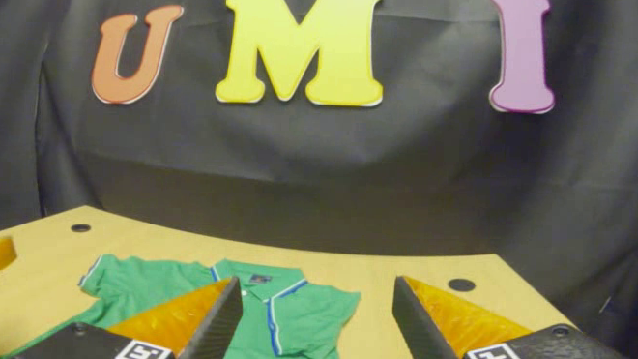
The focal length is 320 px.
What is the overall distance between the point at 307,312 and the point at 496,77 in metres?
0.569

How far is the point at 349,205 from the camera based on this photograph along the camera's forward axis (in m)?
0.626

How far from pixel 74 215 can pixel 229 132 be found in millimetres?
557

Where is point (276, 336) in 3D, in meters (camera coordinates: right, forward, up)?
(-0.056, 0.368, -0.243)

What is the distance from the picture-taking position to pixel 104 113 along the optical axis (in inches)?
26.47

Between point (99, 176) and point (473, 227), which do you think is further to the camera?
point (99, 176)

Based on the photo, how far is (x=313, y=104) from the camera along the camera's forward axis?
0.591 meters

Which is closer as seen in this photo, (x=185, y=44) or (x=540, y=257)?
(x=540, y=257)

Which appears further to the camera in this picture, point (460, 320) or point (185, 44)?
point (185, 44)

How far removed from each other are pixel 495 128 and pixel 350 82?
0.994 feet

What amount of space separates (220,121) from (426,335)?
0.625 m

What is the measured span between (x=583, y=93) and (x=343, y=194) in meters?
0.587

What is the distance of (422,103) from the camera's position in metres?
0.540

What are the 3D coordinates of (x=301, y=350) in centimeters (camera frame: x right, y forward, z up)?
(-2.3, 34.2, -25.1)

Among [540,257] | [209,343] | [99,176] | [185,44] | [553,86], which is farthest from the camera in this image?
[99,176]

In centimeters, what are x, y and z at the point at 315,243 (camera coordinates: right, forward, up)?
(-0.8, 67.4, -16.1)

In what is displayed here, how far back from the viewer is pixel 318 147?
59.6 cm

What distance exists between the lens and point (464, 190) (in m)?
0.576

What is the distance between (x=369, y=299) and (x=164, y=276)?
0.361m

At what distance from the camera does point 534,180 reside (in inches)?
21.08

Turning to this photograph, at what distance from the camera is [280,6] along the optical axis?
1.908 ft

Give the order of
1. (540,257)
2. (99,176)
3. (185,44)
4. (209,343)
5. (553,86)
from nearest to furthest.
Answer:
(209,343) → (553,86) → (540,257) → (185,44) → (99,176)

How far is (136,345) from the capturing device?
0.070 m
